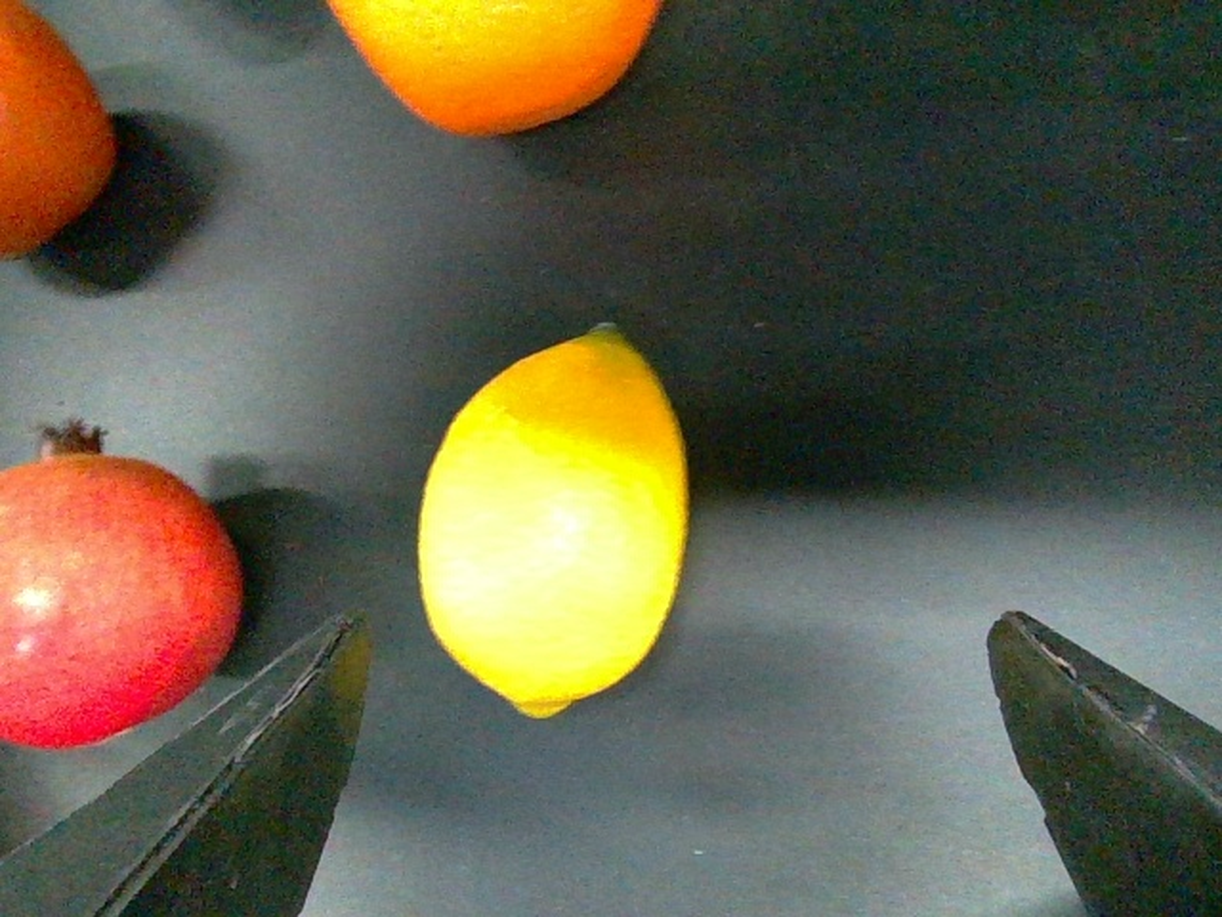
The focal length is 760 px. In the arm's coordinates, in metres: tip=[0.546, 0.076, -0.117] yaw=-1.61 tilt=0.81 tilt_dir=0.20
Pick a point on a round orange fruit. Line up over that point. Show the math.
Round orange fruit: at (482, 67)
Going straight down, the gripper lands at: (735, 653)
Offset right in the image ~ -0.049 m
Offset up in the image ~ 0.131 m
Image right, in the arm's axes = (cos(yaw), sin(yaw)) = (cos(-1.61), sin(-1.61)) = (-0.039, -0.999)
Image up, in the arm's axes = (-sin(yaw), cos(yaw)) = (0.999, -0.039)
Move = offset right * image right + offset up * image up = -0.049 * (-0.039, -0.999) + 0.131 * (0.999, -0.039) = (0.133, 0.044) m
New position = tip + move = (0.546, 0.076) + (0.133, 0.044) = (0.679, 0.120) m
Distance to move = sqrt(0.133**2 + 0.044**2) = 0.140 m
Lined up before moving (within 0.02 m)? 0.140 >= 0.02, so no
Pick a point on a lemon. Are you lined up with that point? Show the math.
Lemon: at (554, 511)
Going straight down, the gripper lands at: (735, 653)
Offset right in the image ~ -0.031 m
Offset up in the image ~ 0.027 m
Image right, in the arm's axes = (cos(yaw), sin(yaw)) = (cos(-1.61), sin(-1.61)) = (-0.039, -0.999)
Image up, in the arm's axes = (-sin(yaw), cos(yaw)) = (0.999, -0.039)
Move = offset right * image right + offset up * image up = -0.031 * (-0.039, -0.999) + 0.027 * (0.999, -0.039) = (0.028, 0.030) m
New position = tip + move = (0.546, 0.076) + (0.028, 0.030) = (0.574, 0.106) m
Distance to move = sqrt(0.028**2 + 0.030**2) = 0.041 m
Lined up (within 0.02 m)? 0.041 >= 0.02, so no
